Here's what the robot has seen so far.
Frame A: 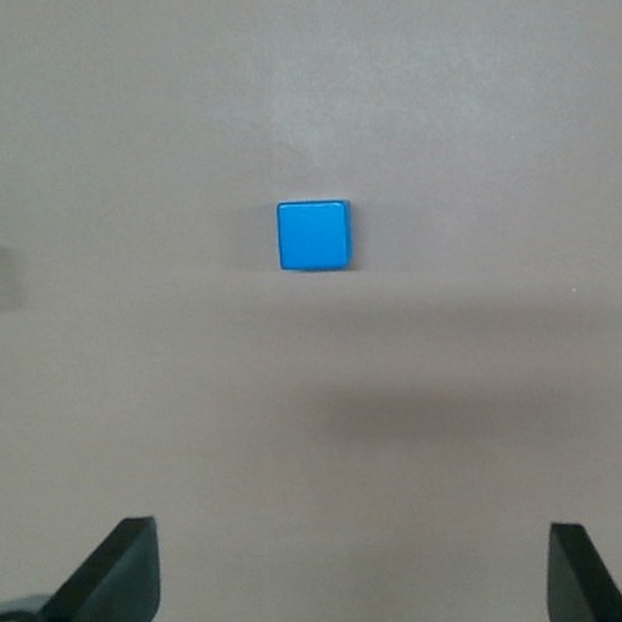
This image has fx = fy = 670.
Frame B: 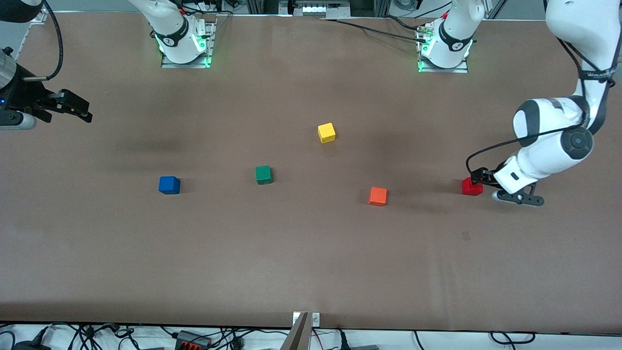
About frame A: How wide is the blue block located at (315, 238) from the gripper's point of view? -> 6cm
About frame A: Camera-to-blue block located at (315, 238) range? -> 50cm
